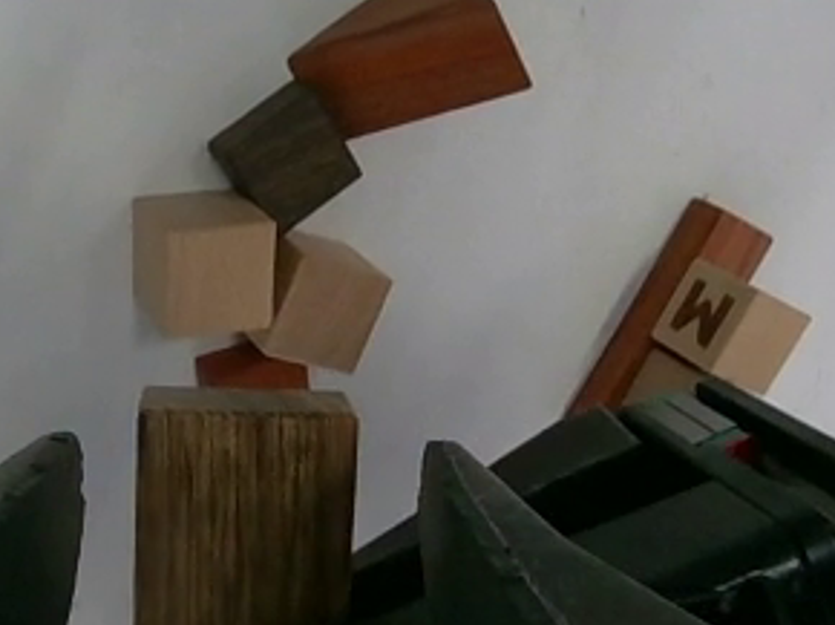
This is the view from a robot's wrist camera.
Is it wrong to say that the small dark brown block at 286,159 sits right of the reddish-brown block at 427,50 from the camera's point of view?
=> yes
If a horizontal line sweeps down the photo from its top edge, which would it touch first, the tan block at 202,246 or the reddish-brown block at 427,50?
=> the reddish-brown block
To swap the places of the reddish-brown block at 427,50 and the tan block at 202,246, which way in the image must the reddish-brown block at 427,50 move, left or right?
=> left
